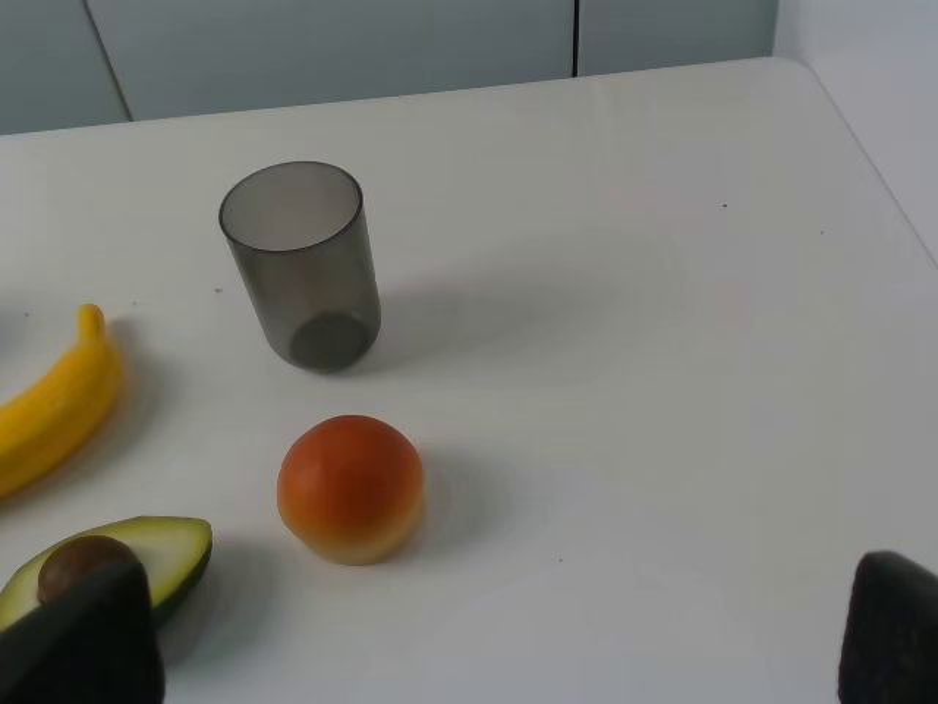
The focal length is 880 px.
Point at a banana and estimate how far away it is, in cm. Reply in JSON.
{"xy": [56, 414], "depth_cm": 44.1}
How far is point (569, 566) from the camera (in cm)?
40.1
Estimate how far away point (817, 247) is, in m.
0.527
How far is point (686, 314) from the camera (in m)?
0.498
